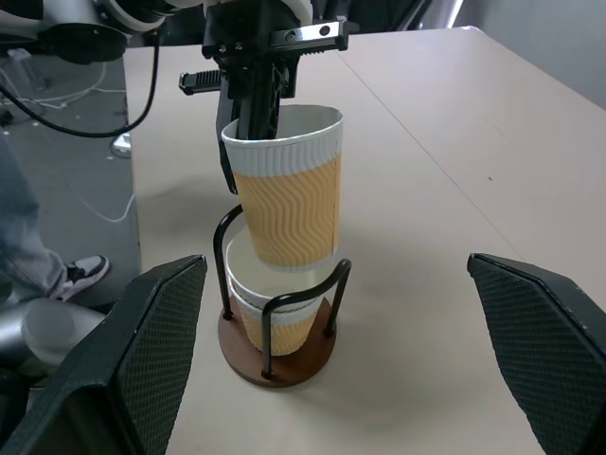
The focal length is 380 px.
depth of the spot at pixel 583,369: 6.3 cm.
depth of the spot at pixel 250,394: 28.9 cm.
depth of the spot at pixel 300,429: 27.6 cm.
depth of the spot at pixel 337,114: 21.1 cm.
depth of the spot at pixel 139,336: 6.4 cm.
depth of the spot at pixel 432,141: 54.2 cm.
